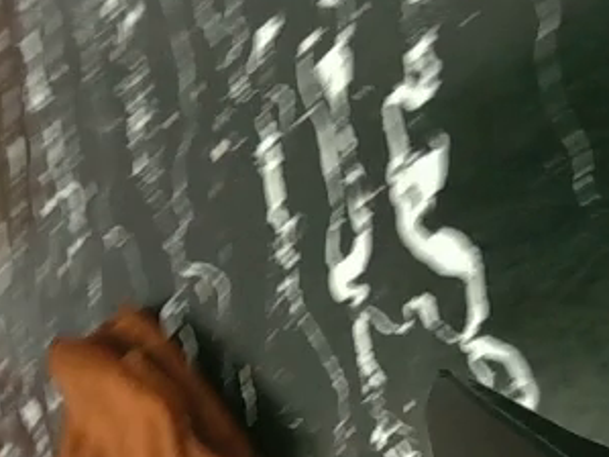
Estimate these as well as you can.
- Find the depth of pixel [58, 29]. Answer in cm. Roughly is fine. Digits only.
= 51
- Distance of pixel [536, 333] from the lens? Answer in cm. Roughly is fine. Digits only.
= 23
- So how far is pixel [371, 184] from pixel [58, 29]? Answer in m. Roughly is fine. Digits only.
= 0.31
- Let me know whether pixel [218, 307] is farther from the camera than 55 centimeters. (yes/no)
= No.
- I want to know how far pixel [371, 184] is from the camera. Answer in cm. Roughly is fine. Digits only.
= 29
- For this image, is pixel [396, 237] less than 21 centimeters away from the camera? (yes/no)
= No.
